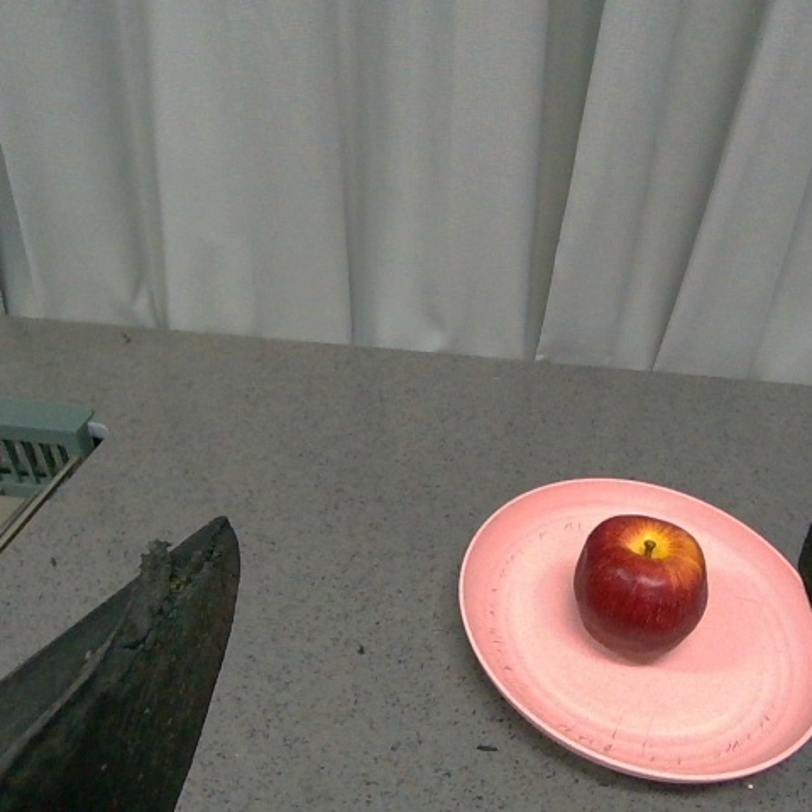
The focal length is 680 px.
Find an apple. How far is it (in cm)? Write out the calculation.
Location: (641, 567)
Endpoints: (618, 652), (663, 519)
Size in the image = sqrt((663 - 618)^2 + (652 - 519)^2) = 140 px
Real size: about 8.2 cm
Distance = focal length * real size / size in the image = 680 * 8.2 / 140 = 39.8 cm
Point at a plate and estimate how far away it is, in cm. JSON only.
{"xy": [728, 702], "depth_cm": 38.6}
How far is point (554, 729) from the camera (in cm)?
34.7
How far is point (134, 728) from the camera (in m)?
0.072
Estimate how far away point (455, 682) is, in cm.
39.5
